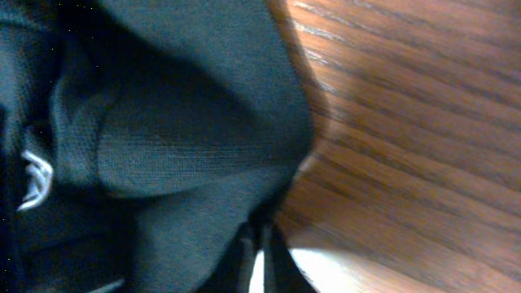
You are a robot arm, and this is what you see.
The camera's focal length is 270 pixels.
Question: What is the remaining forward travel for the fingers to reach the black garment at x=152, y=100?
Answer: 2.0 centimetres.

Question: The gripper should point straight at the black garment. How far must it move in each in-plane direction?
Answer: Left: 3.7 centimetres, up: 4.7 centimetres.

